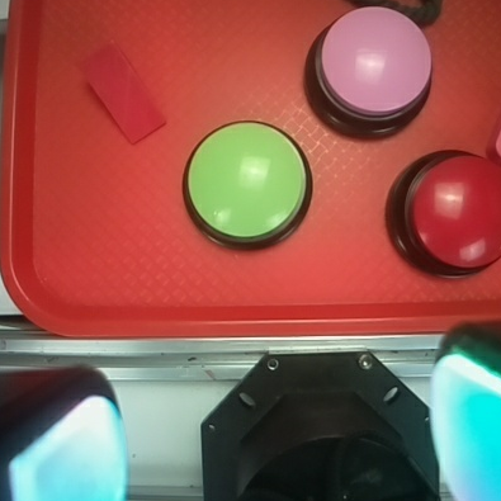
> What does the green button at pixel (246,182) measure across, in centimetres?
7
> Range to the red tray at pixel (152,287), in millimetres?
284
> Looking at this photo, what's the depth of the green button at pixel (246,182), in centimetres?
25
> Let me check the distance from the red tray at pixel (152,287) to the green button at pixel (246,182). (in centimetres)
10
